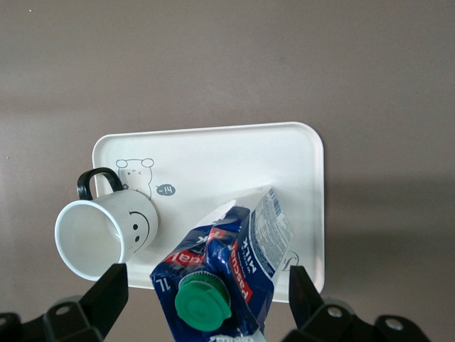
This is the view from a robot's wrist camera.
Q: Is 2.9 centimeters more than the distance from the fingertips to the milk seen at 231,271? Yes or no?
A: yes
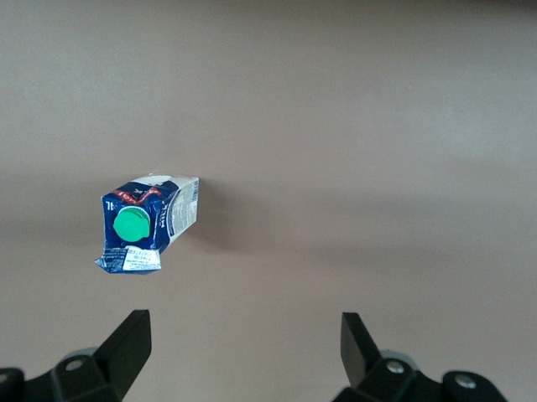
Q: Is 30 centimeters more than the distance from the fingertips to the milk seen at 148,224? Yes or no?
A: yes
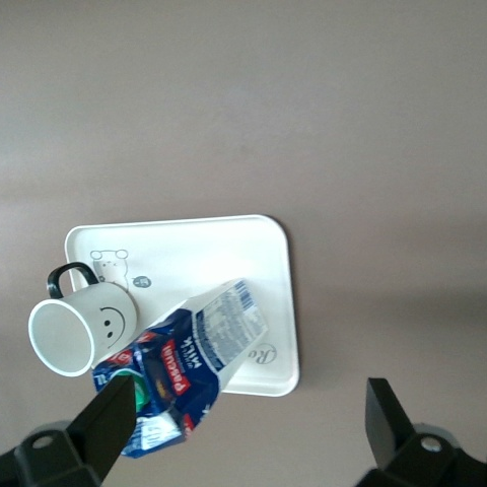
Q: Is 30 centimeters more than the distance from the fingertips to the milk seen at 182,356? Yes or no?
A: yes
